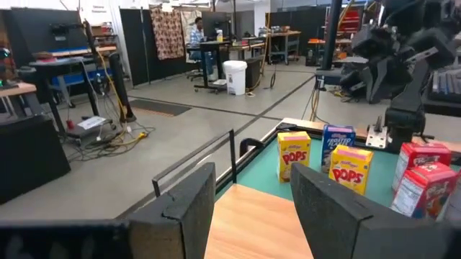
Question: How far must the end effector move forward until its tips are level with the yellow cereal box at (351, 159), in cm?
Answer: 32.1 cm along the approach axis.

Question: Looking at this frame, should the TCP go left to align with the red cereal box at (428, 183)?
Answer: No

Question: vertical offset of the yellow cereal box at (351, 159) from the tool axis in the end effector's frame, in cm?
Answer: Go 15.4 cm down.

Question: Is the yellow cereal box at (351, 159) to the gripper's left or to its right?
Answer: Confirmed: right.

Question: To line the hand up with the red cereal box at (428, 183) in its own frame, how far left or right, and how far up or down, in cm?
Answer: Move 30.6 cm right and 15.0 cm down.

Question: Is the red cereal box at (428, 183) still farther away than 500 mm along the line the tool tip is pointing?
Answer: No

